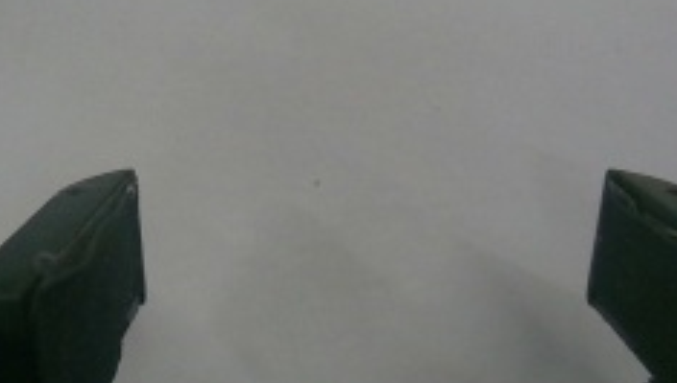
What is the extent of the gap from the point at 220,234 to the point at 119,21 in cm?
6.6

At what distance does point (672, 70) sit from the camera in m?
0.146

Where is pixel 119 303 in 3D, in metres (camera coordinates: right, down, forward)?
(-0.030, 0.015, 0.086)

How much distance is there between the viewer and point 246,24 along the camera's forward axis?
0.505ft

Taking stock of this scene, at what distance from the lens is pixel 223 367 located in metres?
0.117

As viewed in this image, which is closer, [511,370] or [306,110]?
[511,370]

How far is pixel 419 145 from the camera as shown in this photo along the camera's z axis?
5.42 inches

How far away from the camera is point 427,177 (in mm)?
134

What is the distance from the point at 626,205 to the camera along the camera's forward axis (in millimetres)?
86

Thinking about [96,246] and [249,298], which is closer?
[96,246]

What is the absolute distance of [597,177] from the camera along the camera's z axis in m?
0.134

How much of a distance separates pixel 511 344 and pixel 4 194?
4.30 inches

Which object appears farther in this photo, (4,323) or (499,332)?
(499,332)

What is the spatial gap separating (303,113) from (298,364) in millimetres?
56

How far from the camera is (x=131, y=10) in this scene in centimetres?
15.7

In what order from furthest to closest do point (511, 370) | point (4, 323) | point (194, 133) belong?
point (194, 133) → point (511, 370) → point (4, 323)

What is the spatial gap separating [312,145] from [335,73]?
2.0cm

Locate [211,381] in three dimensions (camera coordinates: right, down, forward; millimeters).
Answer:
(-23, 35, 116)

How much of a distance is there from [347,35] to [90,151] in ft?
0.216

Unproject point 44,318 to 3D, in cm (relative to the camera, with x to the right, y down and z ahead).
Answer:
(-3.1, 1.3, 6.4)

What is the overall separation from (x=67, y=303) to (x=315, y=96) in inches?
3.38

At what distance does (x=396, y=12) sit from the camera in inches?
6.10

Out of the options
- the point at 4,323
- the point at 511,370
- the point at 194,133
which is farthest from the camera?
the point at 194,133
